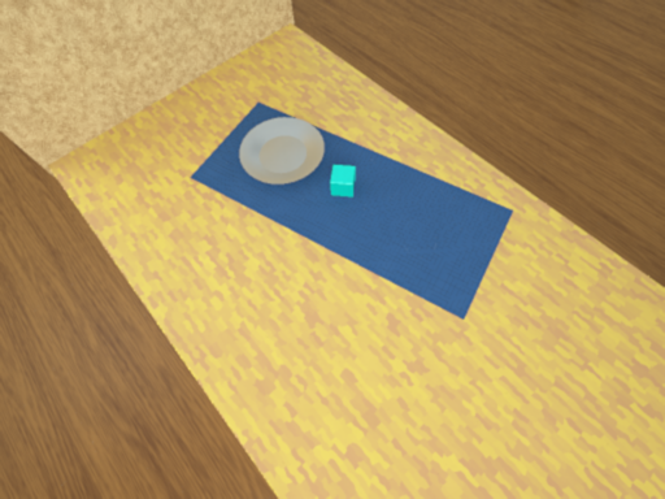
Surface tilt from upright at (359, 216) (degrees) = 90
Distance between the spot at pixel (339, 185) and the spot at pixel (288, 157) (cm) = 16.2
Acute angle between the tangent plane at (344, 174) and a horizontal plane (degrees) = 0
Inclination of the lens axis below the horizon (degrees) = 64
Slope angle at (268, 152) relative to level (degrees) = 0
